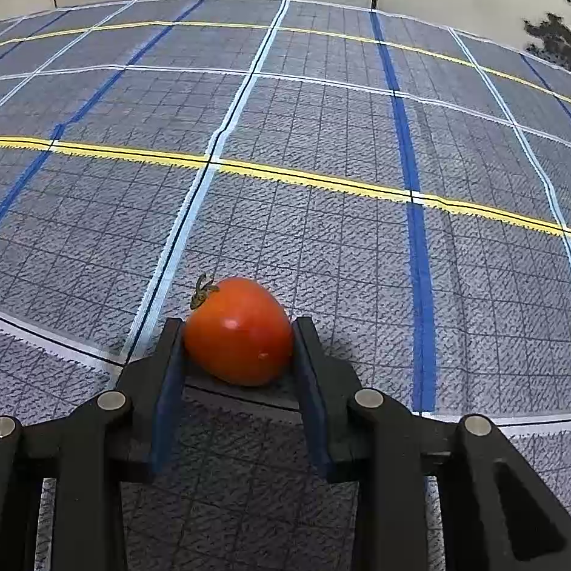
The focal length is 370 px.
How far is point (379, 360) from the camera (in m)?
0.120
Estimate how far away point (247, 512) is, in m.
0.090
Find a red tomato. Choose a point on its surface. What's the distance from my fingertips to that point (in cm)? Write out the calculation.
Where the fingertips would meet: at (239, 336), depth ≈ 12.9 cm
Red tomato: at (238, 330), depth ≈ 10.1 cm
Ahead = object depth - fingertip depth = 10.1 - 12.9 = -2.8 cm
Right of the fingertips ≈ 0.0 cm
Down from the fingertips ≈ -1.0 cm
Straight-line distance = √(ahead² + right² + down²) = √((-2.8)² + 0.0² + (-1.0)²) = 3.0 cm
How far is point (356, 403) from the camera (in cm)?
7.4
